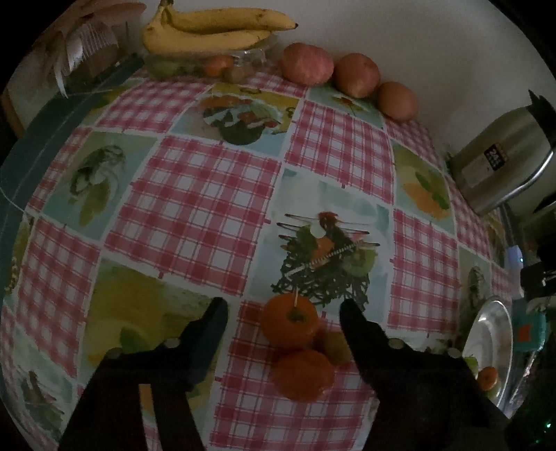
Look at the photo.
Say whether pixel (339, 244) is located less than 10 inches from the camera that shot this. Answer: yes
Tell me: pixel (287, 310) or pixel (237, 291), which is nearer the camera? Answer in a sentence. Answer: It looks like pixel (287, 310) is nearer.
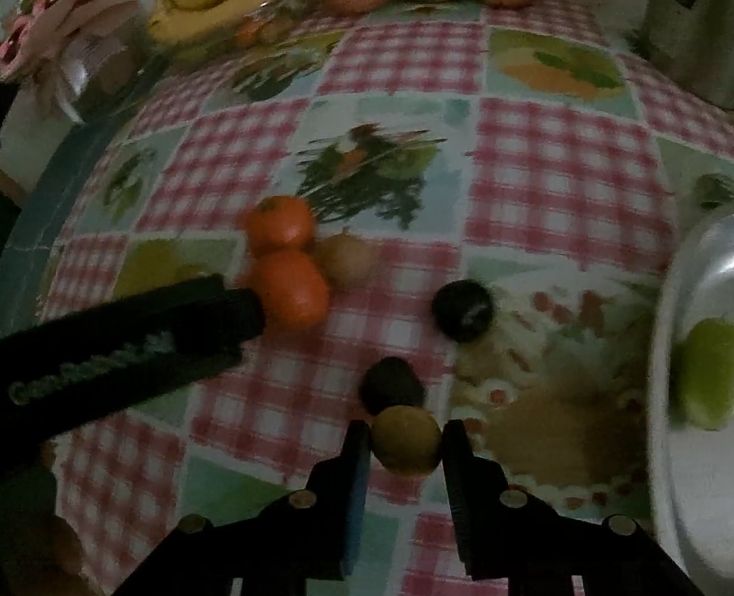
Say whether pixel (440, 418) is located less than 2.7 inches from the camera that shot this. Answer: no
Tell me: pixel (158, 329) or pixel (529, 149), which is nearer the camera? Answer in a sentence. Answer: It looks like pixel (158, 329) is nearer.
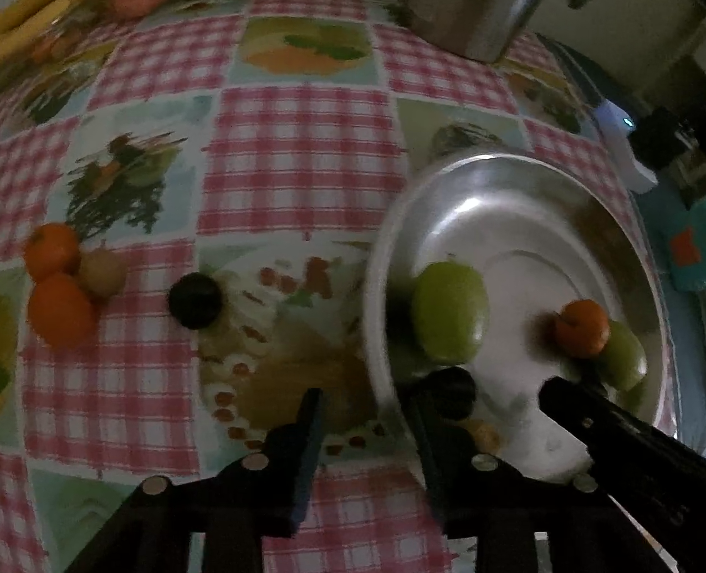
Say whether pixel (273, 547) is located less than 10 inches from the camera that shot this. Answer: yes
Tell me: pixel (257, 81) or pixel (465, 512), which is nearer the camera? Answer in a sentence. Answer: It looks like pixel (465, 512) is nearer.
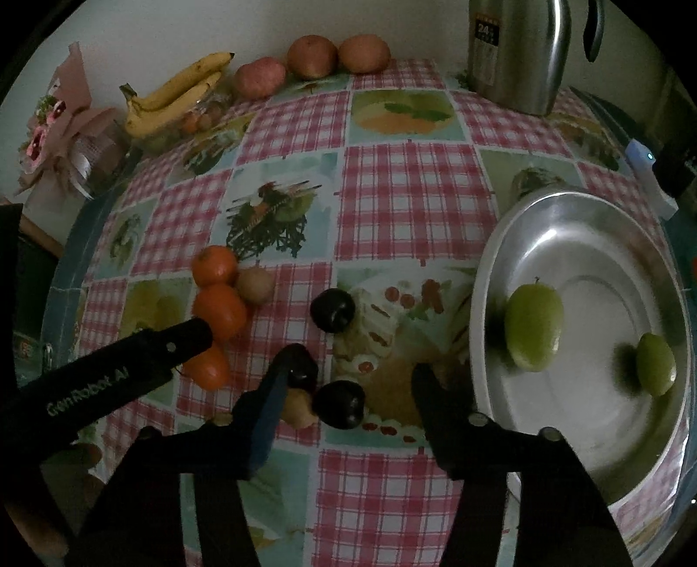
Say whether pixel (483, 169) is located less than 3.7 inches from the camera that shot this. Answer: no
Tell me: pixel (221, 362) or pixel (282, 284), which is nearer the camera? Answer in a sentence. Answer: It looks like pixel (221, 362) is nearer.
